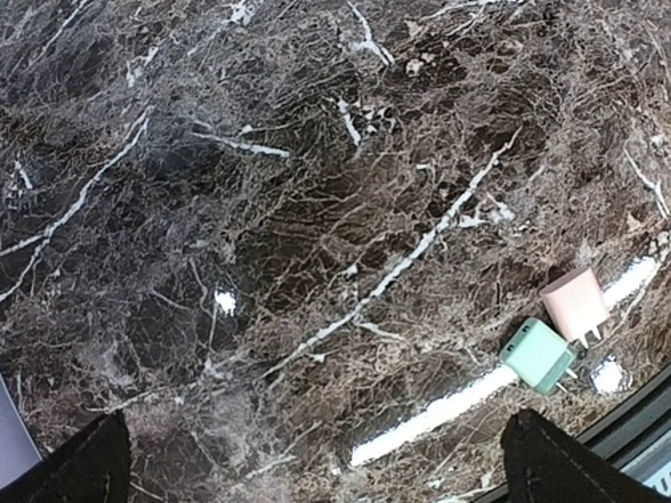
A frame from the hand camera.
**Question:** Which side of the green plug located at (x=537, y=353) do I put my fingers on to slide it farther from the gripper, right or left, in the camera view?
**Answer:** Left

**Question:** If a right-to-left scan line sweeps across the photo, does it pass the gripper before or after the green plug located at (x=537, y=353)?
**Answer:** After

